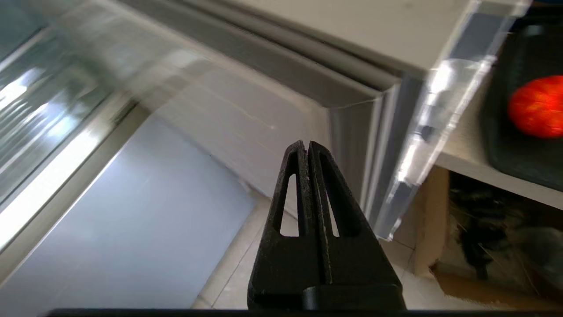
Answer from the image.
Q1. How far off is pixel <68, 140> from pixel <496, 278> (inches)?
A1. Around 53.4 inches.

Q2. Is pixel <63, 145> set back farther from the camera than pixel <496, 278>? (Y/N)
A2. N

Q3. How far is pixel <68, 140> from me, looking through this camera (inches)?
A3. Estimated at 23.4 inches.

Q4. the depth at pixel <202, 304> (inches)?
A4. Approximately 45.3 inches.

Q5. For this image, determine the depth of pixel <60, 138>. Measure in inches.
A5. Pixel <60, 138> sits about 22.9 inches away.

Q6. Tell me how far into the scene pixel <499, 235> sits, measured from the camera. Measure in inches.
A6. Looks like 41.4 inches.

